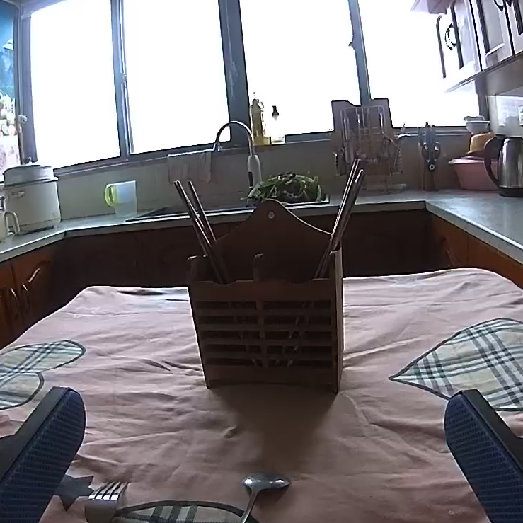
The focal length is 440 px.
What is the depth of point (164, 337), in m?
0.59
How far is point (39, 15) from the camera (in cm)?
221.6
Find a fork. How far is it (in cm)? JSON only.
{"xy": [101, 504], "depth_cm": 26.4}
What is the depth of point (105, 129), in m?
2.34
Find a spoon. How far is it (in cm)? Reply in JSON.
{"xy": [254, 483], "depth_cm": 28.7}
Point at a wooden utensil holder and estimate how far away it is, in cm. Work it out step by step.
Location: (262, 332)
Opposite edges: (195, 326), (343, 322)
Size in pixels = √((343 − 195)² + (326 − 322)²) = 148 px
Actual size ≈ 14.7 cm
Distance = focal length × actual size / size in pixels = 440 × 14.7 / 148 = 43.7 cm
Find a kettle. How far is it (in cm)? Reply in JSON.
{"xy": [509, 153], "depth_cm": 138.6}
